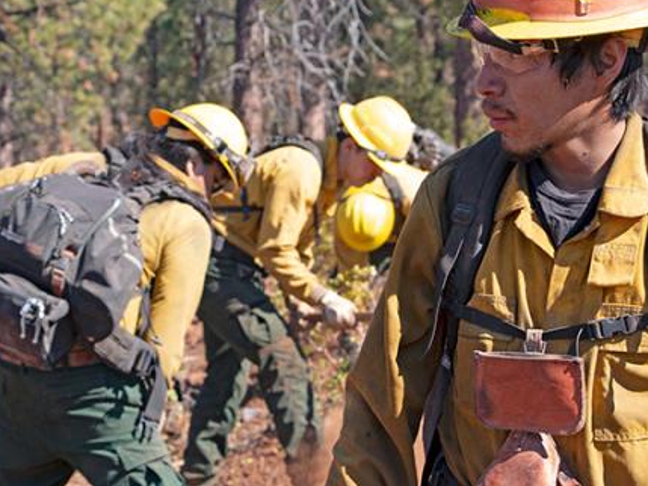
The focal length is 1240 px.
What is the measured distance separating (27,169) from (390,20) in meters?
17.1

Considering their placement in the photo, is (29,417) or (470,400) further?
(29,417)

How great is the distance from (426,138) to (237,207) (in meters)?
1.23

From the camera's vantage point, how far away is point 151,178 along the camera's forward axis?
461 centimetres

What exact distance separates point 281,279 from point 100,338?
8.29 ft

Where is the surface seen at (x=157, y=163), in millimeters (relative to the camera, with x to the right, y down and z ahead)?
(-632, -302, 4710)

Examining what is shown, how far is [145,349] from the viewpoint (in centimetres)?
406

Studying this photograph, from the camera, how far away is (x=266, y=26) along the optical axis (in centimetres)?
1033

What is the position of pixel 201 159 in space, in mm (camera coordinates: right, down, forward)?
(-484, -331, 4896)

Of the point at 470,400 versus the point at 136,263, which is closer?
the point at 470,400

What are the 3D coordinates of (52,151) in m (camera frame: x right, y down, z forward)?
(-4.26, -1.43, 19.43)

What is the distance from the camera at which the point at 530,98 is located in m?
2.26

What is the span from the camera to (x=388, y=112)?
21.2 ft

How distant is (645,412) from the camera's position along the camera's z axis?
218 centimetres

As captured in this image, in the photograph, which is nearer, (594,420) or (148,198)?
(594,420)

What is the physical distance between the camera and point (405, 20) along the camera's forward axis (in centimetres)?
2260

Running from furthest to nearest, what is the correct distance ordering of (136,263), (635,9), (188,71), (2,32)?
(188,71)
(2,32)
(136,263)
(635,9)

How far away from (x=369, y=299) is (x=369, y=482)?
4.65 metres

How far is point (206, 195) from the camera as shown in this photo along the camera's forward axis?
16.1 feet

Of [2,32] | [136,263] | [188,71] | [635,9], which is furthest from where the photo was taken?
[188,71]

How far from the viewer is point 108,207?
155 inches

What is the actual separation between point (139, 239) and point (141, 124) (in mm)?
26055

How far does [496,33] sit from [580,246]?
0.41m
